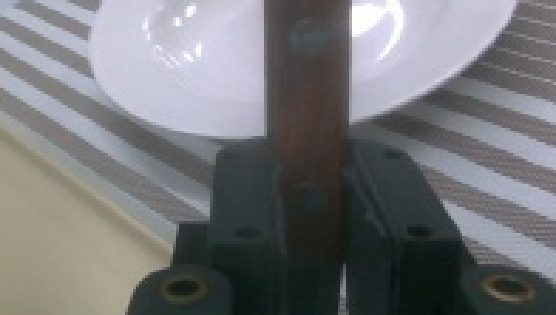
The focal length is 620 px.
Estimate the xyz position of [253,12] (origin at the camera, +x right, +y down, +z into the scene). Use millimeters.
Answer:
(-14, -81, 346)

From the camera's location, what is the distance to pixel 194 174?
0.904ft

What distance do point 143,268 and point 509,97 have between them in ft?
0.56

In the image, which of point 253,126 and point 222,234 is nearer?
point 222,234

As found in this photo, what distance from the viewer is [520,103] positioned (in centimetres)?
26.7

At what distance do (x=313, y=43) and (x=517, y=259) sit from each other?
0.16 meters

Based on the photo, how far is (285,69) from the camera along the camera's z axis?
8.5 cm

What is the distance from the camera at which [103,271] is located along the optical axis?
24.5 centimetres

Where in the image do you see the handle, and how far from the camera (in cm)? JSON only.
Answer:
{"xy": [304, 26], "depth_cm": 8.4}

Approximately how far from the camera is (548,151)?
9.69 inches

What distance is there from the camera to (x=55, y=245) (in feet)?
0.85

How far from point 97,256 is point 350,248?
18.5cm

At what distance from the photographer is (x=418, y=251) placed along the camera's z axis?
2.90 inches

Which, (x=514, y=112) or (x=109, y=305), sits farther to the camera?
(x=514, y=112)

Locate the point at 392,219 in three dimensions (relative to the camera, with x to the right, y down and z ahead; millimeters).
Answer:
(14, 8, 77)

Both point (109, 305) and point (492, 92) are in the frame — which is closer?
point (109, 305)

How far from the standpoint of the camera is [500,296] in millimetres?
69

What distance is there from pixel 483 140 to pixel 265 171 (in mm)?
192
